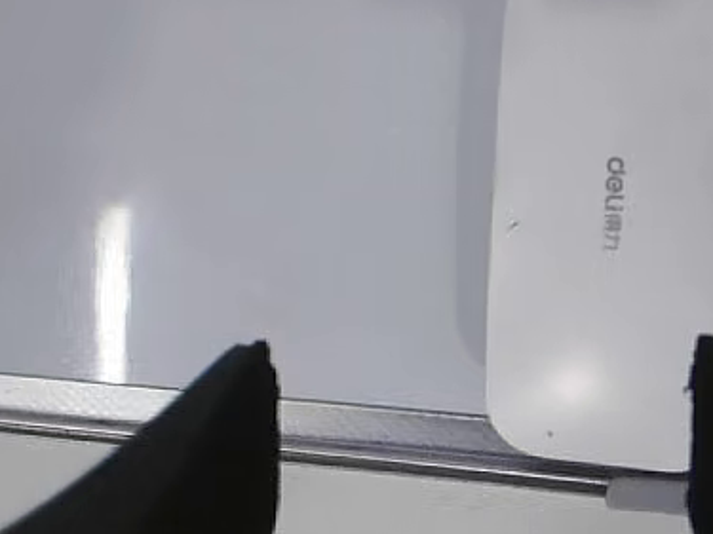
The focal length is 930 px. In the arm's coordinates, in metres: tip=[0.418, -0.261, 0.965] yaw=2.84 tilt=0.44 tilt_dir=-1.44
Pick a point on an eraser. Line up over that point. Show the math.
Eraser: at (620, 209)
Going straight down, the gripper lands at: (557, 290)
Offset right in the image ≈ 0.015 m
Offset up in the image ≈ 0.020 m
Image right, in the arm's axes = (cos(yaw), sin(yaw)) = (cos(2.84), sin(2.84)) = (-0.955, 0.297)
Image up, in the arm's axes = (-sin(yaw), cos(yaw)) = (-0.297, -0.955)
Move = offset right * image right + offset up * image up = 0.015 * (-0.955, 0.297) + 0.020 * (-0.297, -0.955) = (-0.020, -0.015) m
New position = tip + move = (0.418, -0.261) + (-0.020, -0.015) = (0.398, -0.276) m
Length of the move = sqrt((-0.020)^2 + (-0.015)^2) = 0.025 m
Lined up before moving (within 0.02 m)? 0.025 >= 0.02, so no
